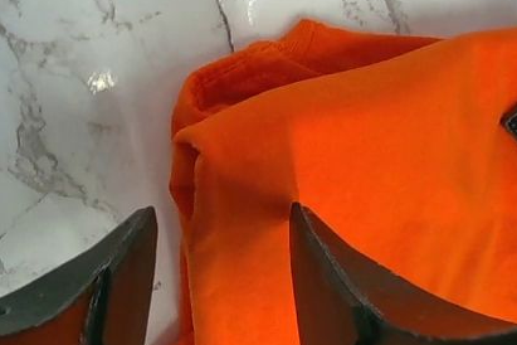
The orange cloth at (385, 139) is located 63 millimeters from the end effector's fingertips.
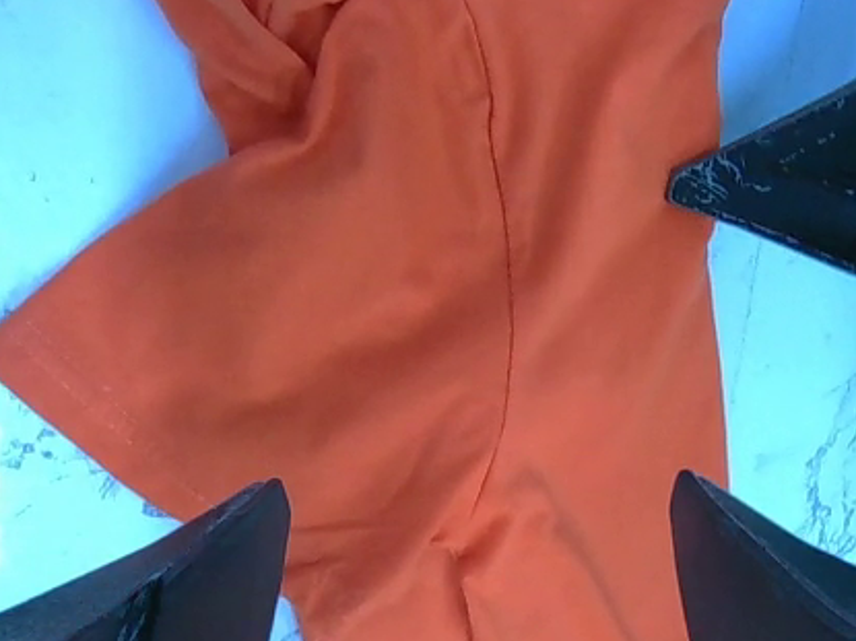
The orange cloth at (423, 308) is located 139 millimeters from the end effector's fingertips.
